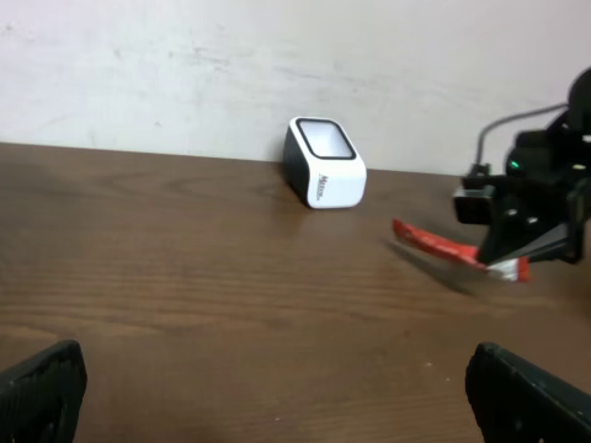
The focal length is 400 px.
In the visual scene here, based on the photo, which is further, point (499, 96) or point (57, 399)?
point (499, 96)

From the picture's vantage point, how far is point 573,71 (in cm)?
71.4

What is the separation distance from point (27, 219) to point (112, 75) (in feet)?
0.763

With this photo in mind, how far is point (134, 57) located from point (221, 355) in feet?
1.355

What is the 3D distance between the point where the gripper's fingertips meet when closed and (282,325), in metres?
0.256

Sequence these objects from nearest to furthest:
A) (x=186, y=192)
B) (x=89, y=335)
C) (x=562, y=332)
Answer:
(x=89, y=335), (x=562, y=332), (x=186, y=192)

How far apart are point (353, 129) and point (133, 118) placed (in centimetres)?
34.1

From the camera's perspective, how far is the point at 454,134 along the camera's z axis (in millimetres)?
717

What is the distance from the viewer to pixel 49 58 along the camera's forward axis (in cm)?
48.8

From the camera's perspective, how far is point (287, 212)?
51.9cm

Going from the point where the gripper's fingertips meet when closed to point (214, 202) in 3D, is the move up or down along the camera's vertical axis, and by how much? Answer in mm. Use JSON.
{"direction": "up", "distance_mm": 58}

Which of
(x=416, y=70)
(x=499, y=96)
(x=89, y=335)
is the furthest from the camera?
(x=499, y=96)

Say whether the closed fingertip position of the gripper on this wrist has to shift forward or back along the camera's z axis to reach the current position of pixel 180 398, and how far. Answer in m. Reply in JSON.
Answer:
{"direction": "forward", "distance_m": 0.171}

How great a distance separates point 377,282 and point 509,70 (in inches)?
18.96

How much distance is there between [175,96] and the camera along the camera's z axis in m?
0.554

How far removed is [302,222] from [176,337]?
9.39 inches

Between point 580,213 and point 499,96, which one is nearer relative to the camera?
point 580,213

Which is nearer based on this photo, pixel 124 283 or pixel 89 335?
pixel 89 335

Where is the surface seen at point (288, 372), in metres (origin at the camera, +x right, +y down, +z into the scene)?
(-0.006, 0.115, 0.304)

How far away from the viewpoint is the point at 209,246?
0.420 m

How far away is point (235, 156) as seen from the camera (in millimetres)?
627

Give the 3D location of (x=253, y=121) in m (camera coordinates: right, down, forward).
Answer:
(-0.065, -0.152, 0.605)

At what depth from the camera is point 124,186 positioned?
48.8cm

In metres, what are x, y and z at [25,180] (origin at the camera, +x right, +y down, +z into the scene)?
(-0.319, -0.049, 0.451)

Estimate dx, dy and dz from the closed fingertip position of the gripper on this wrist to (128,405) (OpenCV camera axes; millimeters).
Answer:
(-102, 86, 157)

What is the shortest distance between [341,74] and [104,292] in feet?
1.492

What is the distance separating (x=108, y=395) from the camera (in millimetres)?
255
